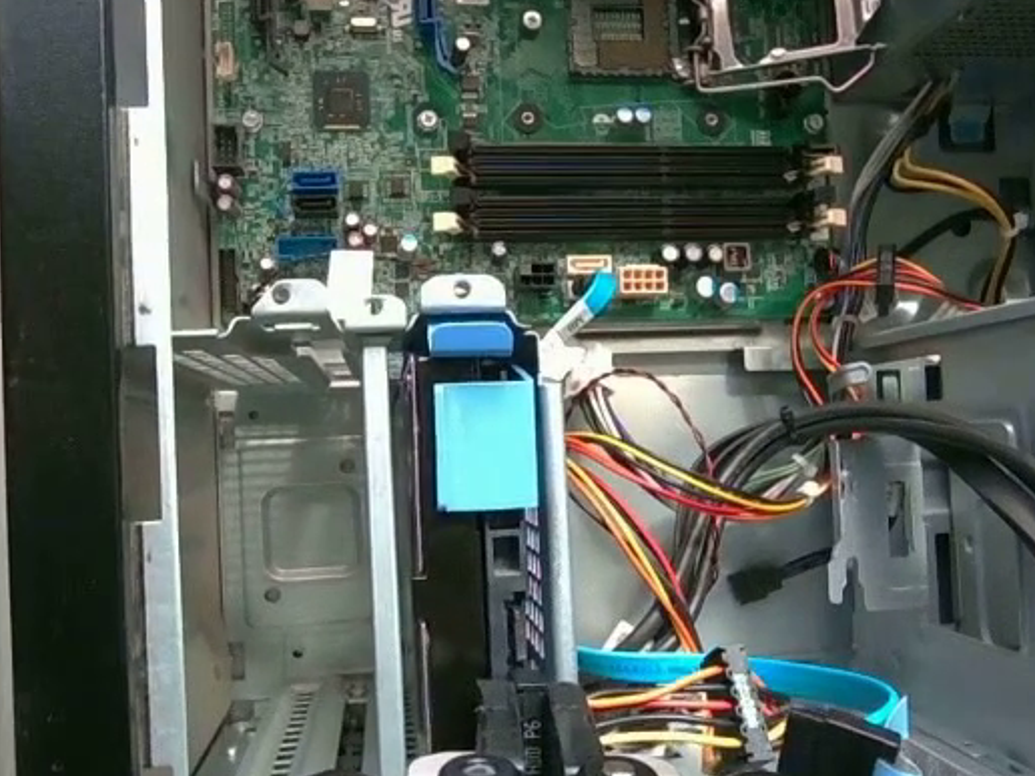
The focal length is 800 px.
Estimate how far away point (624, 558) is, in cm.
31.9
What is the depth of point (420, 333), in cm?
16.2
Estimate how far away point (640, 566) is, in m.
0.247
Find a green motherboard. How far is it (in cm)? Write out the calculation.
Position in the image: (329, 83)
Edges: (213, 123), (823, 123)
Size in pixels = 823 − 213 = 610 px
Real size ≈ 24.0 cm
Distance from the camera = focal length × real size ÷ size in pixels = 800 × 24.0 ÷ 610 = 31.5 cm
